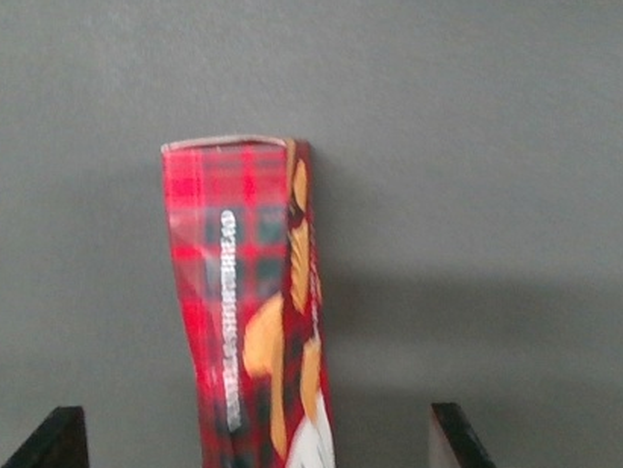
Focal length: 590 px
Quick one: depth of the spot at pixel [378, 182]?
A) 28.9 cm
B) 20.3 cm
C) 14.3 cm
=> A
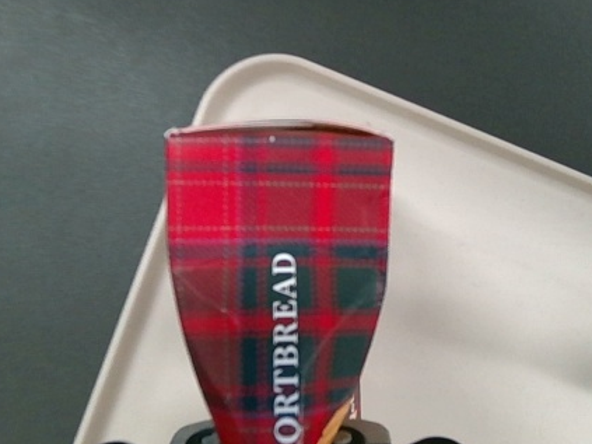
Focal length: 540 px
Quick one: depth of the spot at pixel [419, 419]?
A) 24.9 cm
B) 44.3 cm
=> A
